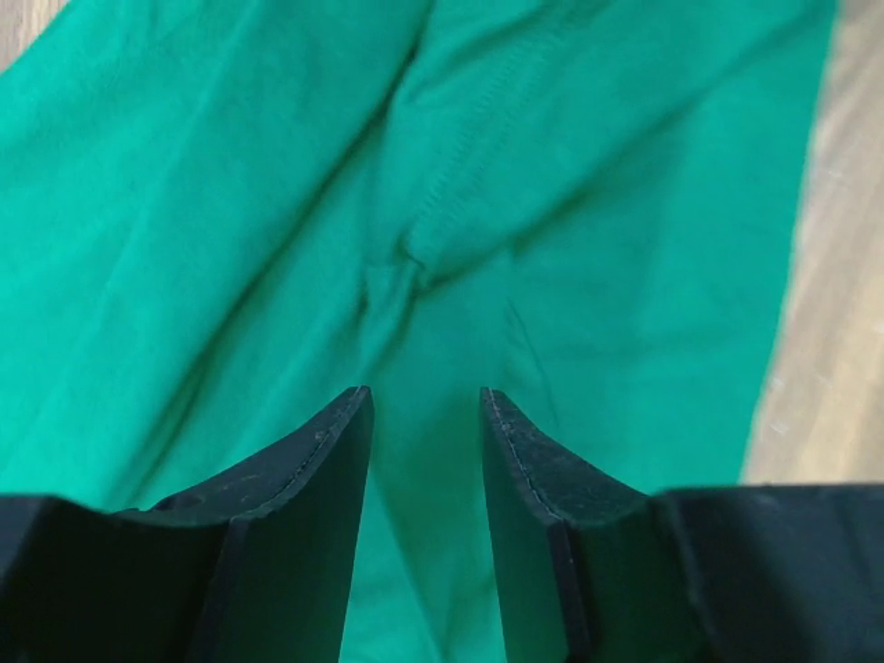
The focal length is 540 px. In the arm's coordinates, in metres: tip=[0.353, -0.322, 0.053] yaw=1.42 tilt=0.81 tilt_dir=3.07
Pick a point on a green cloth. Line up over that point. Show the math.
Green cloth: pixel (274, 203)
Where the gripper would land: (432, 386)
Gap right in the image ≈ -0.046 m
Gap up in the image ≈ 0.056 m
Image right, in the arm's axes = (cos(yaw), sin(yaw)) = (cos(1.42), sin(1.42)) = (0.150, 0.989)
Image up, in the arm's axes = (-sin(yaw), cos(yaw)) = (-0.989, 0.150)
Move = gap right * image right + gap up * image up = -0.046 * (0.150, 0.989) + 0.056 * (-0.989, 0.150) = (-0.062, -0.037) m
Goal = tip + move = (0.353, -0.322) + (-0.062, -0.037) = (0.291, -0.359) m
Distance to move = sqrt((-0.062)^2 + (-0.037)^2) = 0.072 m
Lined up to begin with (within 0.02 m)? 0.072 >= 0.02, so no
